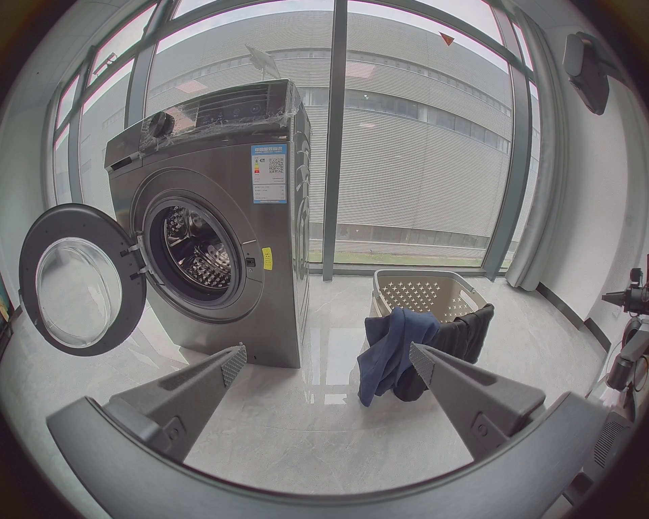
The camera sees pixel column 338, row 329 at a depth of 809 millimeters.
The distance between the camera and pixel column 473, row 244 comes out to 1237 millimeters.
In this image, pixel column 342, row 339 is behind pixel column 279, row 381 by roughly 195 millimeters.
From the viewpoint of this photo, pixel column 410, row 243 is 1237 millimeters away.
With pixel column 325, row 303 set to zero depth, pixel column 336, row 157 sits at -137 millimeters.
